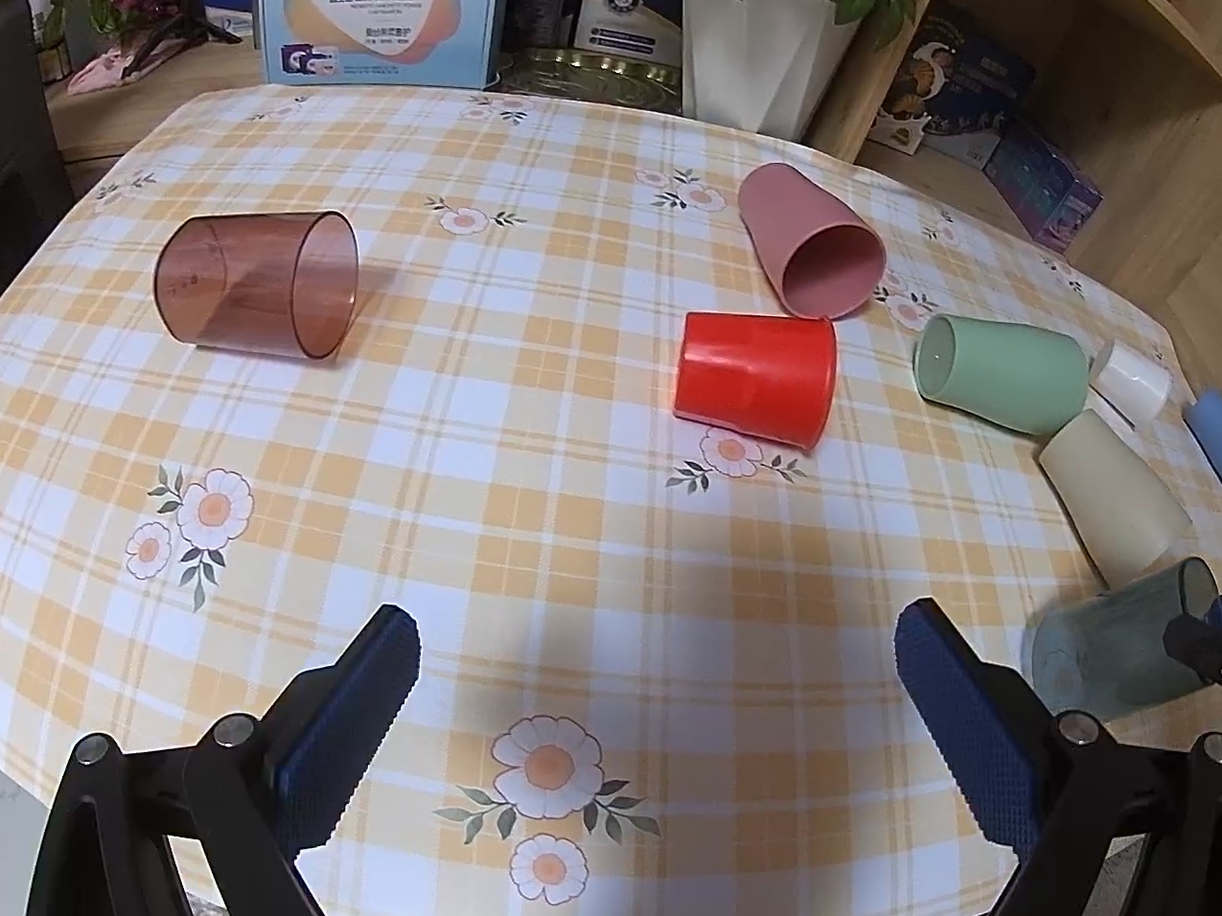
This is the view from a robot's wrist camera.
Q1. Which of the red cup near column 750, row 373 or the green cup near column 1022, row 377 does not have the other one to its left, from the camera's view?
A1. the red cup

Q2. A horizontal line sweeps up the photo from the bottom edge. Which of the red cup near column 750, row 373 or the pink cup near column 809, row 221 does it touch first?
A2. the red cup

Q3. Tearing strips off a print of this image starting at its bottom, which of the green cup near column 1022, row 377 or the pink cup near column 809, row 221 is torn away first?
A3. the green cup

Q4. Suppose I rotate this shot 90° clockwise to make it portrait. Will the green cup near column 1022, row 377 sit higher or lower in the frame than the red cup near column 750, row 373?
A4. lower

